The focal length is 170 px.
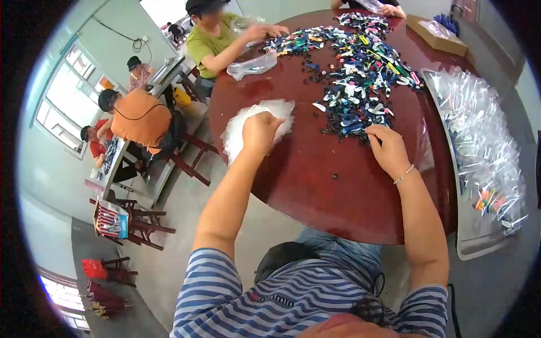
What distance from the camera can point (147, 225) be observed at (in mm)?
1380

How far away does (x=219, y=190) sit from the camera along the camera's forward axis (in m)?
0.324

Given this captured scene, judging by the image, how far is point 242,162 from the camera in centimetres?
34.4

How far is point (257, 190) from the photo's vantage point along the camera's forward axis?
41.9 cm

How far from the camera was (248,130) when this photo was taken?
370 millimetres

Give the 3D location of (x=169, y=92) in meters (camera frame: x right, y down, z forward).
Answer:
(-1.574, -1.045, 1.801)

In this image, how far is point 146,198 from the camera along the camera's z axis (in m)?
1.548

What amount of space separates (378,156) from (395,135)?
59mm

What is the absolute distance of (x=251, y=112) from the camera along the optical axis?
0.516 m

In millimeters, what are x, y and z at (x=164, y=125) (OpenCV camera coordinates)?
(-831, -299, 955)

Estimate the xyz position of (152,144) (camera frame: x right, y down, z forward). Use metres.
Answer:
(-0.900, -0.168, 0.908)

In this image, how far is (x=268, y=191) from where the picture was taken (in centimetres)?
40.8

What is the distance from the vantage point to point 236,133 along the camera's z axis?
1.629 ft

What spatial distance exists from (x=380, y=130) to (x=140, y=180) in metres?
2.472
